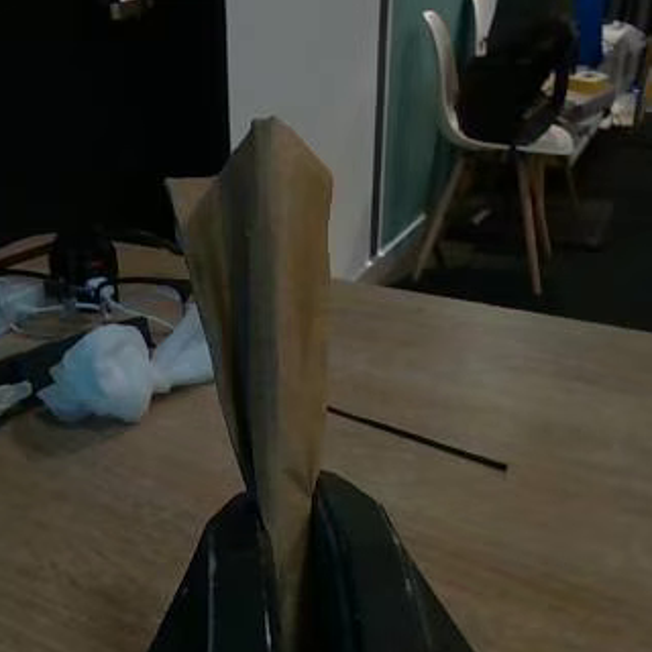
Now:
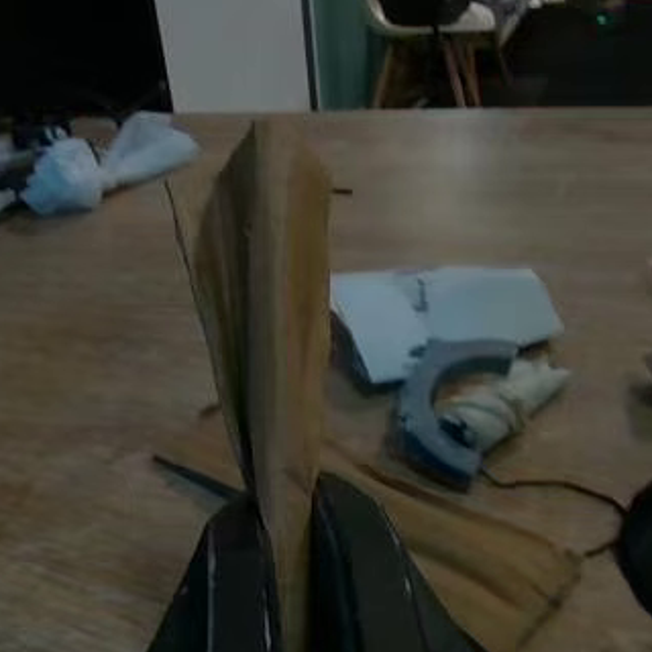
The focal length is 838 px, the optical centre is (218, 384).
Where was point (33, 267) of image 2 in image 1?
[40, 532]
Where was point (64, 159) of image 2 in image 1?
[104, 359]
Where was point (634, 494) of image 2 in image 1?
out of view
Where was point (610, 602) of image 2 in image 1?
out of view
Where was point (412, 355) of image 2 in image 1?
out of view
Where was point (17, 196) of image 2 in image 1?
[35, 392]
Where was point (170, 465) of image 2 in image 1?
out of view
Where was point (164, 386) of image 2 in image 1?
out of view
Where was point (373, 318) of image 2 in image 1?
out of view
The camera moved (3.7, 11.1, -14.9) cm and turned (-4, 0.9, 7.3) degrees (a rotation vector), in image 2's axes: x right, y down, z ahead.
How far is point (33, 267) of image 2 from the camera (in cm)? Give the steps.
In image 1: (40, 532)
Lens distortion: small
With the camera's turn undone = (40, 532) rotated by (4, -0.9, -7.3) degrees = (45, 495)
Parallax in y = 495 - 267 = 228 px
Pixels from centre = 495 - 384 = 111 px
Depth = (focal length * move down - pixels from centre * move ahead) / parallax = (838 * 11.1 - 111 * (-14.9)) / 228 = (9301.8 - (-1653.9)) / 228 = 10955.7 / 228 = 48.1 cm
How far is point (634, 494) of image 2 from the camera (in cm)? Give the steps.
In image 1: out of view, so can't triangulate
Estimated depth ≈ 23.7 cm
